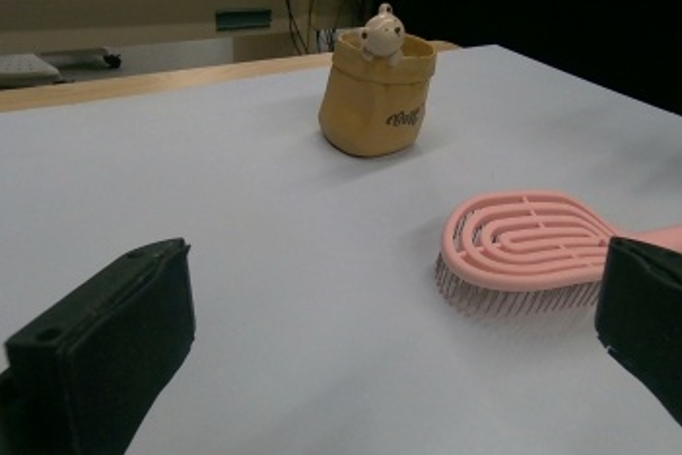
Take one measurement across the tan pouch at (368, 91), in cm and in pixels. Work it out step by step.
True span: about 7.4 cm
Endpoints: (329, 83), (424, 104)
Span in pixels = sqrt((424 - 329)^2 + (104 - 83)^2) = 97 px
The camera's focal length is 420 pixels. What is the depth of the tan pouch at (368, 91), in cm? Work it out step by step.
Depth = focal length * true span / span in pixels = 420 * 7.4 / 97 = 32.0 cm
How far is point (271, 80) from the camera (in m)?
0.432
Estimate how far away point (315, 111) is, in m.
0.387
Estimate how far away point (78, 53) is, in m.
1.843
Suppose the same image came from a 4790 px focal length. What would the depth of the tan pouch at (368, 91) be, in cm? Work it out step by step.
Depth = focal length * true span / span in pixels = 4790 * 7.4 / 97 = 365.4 cm
